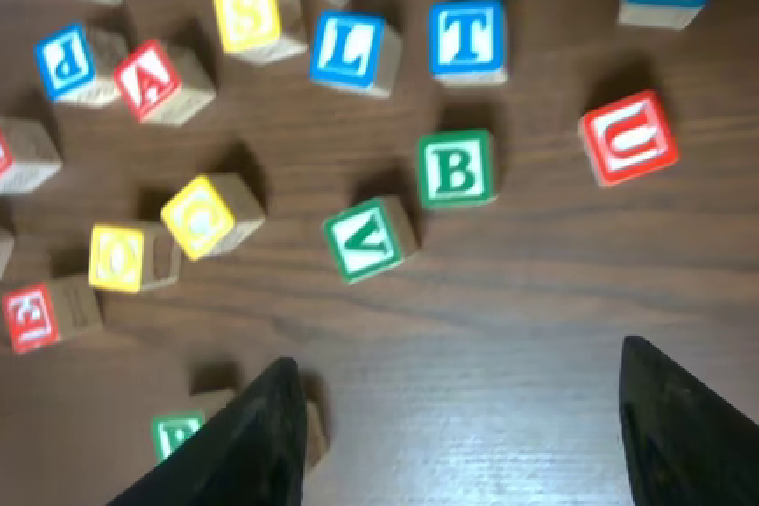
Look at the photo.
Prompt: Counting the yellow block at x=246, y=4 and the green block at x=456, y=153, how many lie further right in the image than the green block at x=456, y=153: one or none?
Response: None.

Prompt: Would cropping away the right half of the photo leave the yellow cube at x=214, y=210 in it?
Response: Yes.

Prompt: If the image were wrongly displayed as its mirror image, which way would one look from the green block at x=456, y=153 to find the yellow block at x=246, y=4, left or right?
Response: Right.

